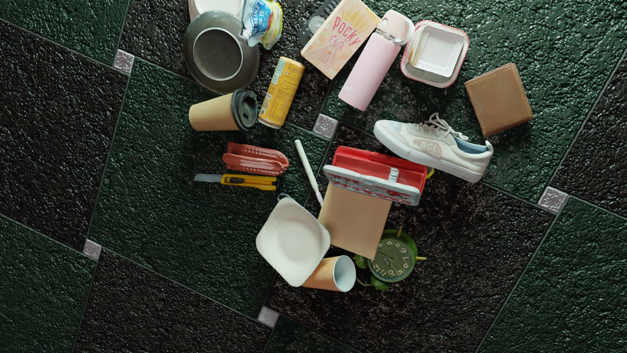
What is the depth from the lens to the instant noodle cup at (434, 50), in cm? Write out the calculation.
Edges: (444, 24), (425, 83)
Physical size parallel to the image plane ≈ 11.8 cm
Size in pixels = √((444 − 425)² + (83 − 24)²) = 62 px
Focal length ≈ 450 px
Depth = focal length × physical size ÷ size in pixels = 450 × 11.8 ÷ 62 = 85.6 cm
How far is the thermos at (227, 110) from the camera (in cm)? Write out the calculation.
Edges: (188, 111), (258, 111)
Physical size parallel to the image plane ≈ 15.3 cm
Size in pixels = 258 − 188 = 70 px
Depth = focal length × physical size ÷ size in pixels = 450 × 15.3 ÷ 70 = 98.4 cm
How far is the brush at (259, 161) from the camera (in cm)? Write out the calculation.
Edges: (223, 154), (288, 165)
Physical size parallel to the image plane ≈ 14.8 cm
Size in pixels = √((288 − 223)² + (165 − 154)²) = 66 px
Depth = focal length × physical size ÷ size in pixels = 450 × 14.8 ÷ 66 = 100.9 cm
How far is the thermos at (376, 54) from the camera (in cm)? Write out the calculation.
Edges: (404, 15), (348, 104)
Physical size parallel to the image plane ≈ 21.0 cm
Size in pixels = √((404 − 348)² + (104 − 15)²) = 105 px
Depth = focal length × physical size ÷ size in pixels = 450 × 21.0 ÷ 105 = 90.0 cm
